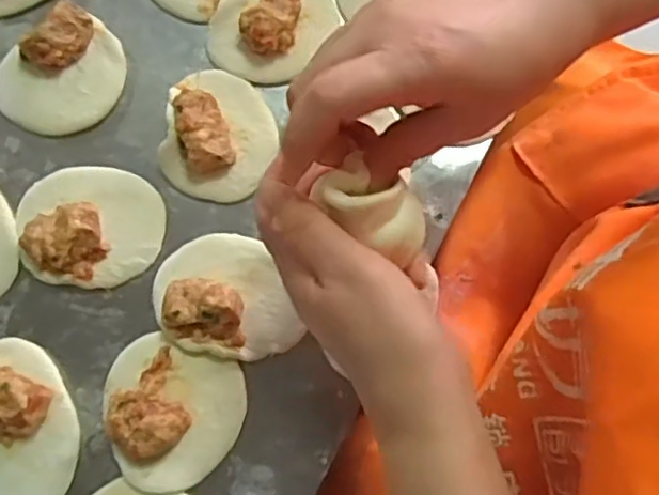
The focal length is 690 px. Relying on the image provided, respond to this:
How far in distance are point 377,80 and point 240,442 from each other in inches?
10.19

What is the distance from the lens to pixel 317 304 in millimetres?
292

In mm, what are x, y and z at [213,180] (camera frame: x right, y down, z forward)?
(-79, -46, 460)

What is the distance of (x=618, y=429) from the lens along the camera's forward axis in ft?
0.846

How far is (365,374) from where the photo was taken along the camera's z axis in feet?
0.935

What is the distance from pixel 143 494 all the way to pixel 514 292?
29.3cm

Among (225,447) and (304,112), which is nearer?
(304,112)

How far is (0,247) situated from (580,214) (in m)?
0.405

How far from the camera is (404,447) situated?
0.919 feet

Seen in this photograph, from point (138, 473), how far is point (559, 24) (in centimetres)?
33.9

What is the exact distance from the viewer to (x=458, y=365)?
27.8 centimetres

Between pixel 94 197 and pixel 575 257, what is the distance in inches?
12.28

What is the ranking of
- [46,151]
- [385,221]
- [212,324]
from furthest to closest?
[46,151]
[212,324]
[385,221]

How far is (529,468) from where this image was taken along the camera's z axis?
0.356m

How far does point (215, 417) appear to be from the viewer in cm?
42.9

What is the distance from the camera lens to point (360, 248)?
0.956 feet

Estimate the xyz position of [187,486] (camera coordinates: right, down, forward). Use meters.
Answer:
(-0.086, 0.144, 0.419)

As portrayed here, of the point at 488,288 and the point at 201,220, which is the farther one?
the point at 488,288

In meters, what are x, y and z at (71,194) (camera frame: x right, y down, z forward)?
(-0.173, -0.036, 0.452)

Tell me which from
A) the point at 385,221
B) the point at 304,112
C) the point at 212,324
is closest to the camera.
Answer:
the point at 304,112

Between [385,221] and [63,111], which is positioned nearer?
[385,221]

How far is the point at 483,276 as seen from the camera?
1.688ft

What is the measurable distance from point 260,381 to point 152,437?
73 millimetres
